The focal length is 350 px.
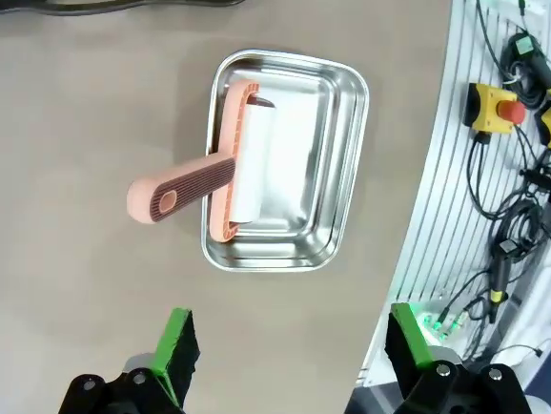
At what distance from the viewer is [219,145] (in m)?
0.258

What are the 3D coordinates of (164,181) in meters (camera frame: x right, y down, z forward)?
(-0.056, -0.013, 0.170)

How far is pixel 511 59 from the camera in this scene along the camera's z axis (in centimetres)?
48.7

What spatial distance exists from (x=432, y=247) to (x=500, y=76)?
1.170ft

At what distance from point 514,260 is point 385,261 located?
1.517 ft

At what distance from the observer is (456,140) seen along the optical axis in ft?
1.776

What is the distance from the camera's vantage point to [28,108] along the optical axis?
0.253m

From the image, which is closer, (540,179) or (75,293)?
(75,293)

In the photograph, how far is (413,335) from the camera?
108 millimetres

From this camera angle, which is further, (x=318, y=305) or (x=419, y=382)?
(x=318, y=305)

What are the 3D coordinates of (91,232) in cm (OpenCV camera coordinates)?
(-18.3, 2.4, 31.1)

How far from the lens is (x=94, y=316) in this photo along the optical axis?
34.3 centimetres

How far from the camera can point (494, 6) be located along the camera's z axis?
45.3 centimetres

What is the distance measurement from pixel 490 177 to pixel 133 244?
0.630m

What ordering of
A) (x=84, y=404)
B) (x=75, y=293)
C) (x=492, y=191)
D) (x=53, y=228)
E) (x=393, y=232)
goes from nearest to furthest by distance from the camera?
(x=84, y=404) < (x=53, y=228) < (x=75, y=293) < (x=393, y=232) < (x=492, y=191)

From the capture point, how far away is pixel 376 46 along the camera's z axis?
0.309 meters

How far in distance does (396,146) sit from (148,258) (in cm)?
28.6

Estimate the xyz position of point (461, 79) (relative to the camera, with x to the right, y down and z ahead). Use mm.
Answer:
(315, -220, 503)

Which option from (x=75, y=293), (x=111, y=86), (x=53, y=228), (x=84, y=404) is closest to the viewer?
(x=84, y=404)

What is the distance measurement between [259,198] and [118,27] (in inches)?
7.84

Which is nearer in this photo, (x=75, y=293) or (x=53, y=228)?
(x=53, y=228)

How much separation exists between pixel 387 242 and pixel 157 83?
12.01 inches

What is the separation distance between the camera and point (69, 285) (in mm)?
323
